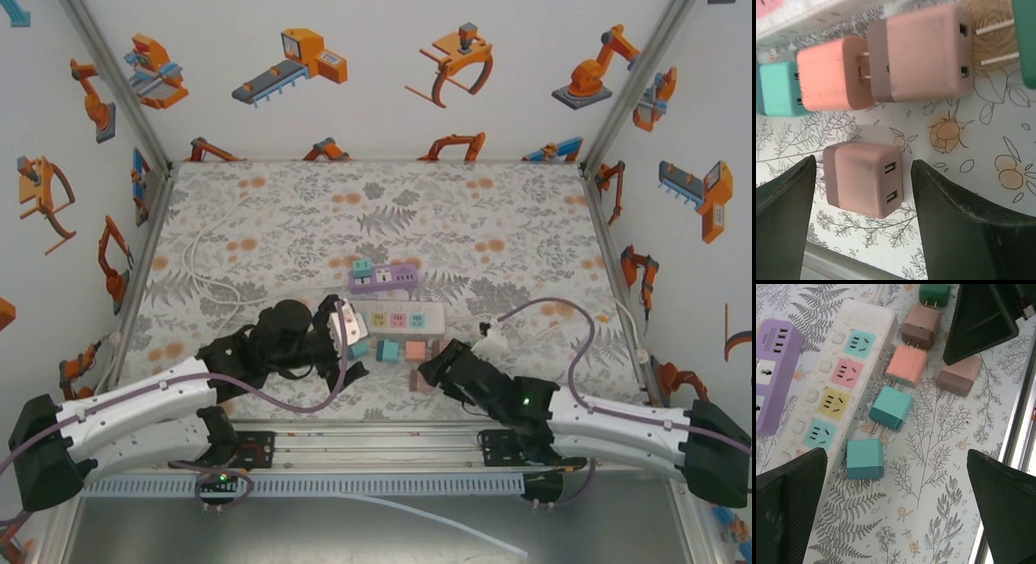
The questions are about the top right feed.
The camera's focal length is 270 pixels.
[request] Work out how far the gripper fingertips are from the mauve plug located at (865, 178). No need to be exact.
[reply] The fingertips are 8 mm from the mauve plug located at (865, 178).
